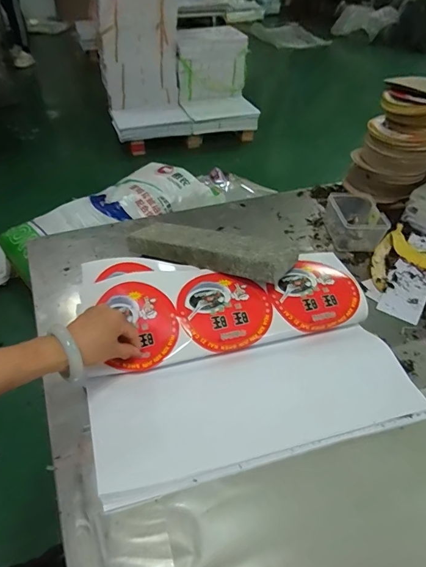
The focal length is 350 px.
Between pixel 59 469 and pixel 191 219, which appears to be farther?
pixel 191 219

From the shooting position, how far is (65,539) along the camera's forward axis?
341 mm

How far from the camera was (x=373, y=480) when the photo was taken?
16.62 inches

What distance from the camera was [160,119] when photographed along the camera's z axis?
2236 millimetres

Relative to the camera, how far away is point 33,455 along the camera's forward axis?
0.985m

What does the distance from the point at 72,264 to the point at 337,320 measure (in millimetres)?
485

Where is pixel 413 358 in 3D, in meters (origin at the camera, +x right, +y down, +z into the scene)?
(0.305, 0.121, 0.569)

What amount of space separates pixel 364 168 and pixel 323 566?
2.584ft

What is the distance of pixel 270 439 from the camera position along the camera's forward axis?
43.8 centimetres

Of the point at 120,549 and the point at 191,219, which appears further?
the point at 191,219

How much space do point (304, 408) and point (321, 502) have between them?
0.382 ft

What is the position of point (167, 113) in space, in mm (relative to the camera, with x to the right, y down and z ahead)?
(-289, -989, 2260)

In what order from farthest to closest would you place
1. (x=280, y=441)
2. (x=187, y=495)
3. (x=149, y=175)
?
1. (x=149, y=175)
2. (x=280, y=441)
3. (x=187, y=495)

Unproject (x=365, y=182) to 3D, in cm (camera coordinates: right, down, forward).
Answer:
(34.1, -21.9, 88.7)

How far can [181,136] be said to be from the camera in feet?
7.915

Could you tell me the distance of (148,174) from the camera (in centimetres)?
167.0

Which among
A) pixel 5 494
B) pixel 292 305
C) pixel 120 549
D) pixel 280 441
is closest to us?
pixel 120 549

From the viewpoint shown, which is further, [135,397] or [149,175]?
[149,175]

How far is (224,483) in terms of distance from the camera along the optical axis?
0.399m

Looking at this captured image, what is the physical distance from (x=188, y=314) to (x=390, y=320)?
0.347m

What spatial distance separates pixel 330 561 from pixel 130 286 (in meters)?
0.430

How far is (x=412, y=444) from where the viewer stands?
45.9 cm

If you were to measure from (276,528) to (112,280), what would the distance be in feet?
1.330
